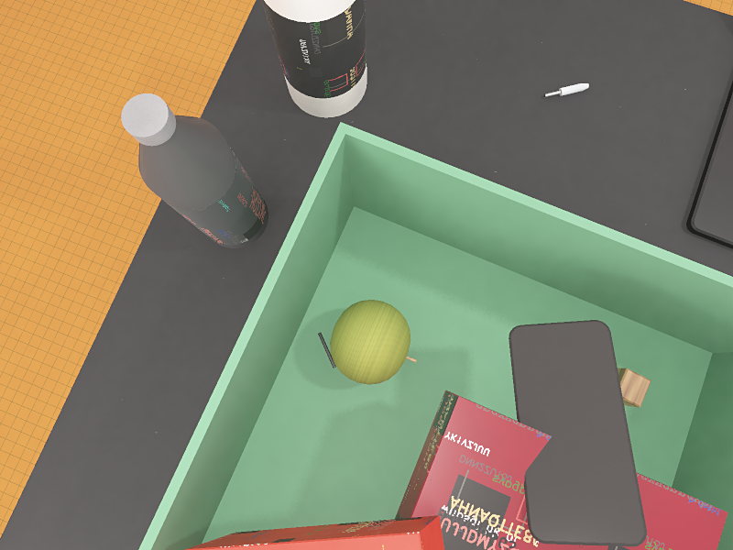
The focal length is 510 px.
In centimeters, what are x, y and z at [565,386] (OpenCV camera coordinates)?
(14.3, 8.0, 36.5)

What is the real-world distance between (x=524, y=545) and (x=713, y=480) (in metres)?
0.206

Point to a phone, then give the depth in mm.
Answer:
(584, 434), 350 mm

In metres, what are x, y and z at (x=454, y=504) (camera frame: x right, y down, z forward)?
(0.061, 0.158, 0.349)

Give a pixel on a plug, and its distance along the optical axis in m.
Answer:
(568, 90), 0.549 m

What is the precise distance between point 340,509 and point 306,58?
16.34 inches

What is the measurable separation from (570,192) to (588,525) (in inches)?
13.07

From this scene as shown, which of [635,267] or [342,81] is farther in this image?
[342,81]

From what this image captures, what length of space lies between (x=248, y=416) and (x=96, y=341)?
0.191m

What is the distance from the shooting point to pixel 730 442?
0.429m

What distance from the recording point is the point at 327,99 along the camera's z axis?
519 millimetres

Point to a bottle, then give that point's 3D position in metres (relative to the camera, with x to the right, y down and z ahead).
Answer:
(195, 172), at (-0.123, -0.074, 0.366)

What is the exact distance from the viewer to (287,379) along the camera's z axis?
0.502 metres

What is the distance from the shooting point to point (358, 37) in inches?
17.88

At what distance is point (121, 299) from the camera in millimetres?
522

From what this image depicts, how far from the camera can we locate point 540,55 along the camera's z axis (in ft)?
1.857

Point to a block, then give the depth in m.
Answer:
(632, 387), 0.468 m

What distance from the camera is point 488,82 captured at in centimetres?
56.1

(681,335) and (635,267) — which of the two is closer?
(635,267)

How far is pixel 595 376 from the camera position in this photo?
0.362 metres

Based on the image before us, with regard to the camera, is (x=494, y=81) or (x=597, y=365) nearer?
(x=597, y=365)
